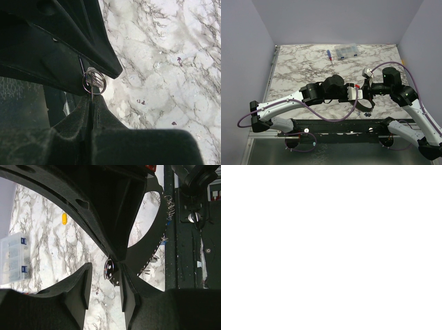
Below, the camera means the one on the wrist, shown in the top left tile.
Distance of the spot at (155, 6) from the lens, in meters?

It's about 0.463 meters away.

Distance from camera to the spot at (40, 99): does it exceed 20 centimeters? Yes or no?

Yes.

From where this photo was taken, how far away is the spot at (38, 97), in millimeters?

I'd estimate 476 millimeters.

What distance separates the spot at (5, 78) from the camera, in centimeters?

I'd say 52.1 centimeters.

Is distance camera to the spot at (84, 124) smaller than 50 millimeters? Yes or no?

No.

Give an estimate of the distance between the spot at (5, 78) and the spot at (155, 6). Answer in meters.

Estimated: 0.499 meters.

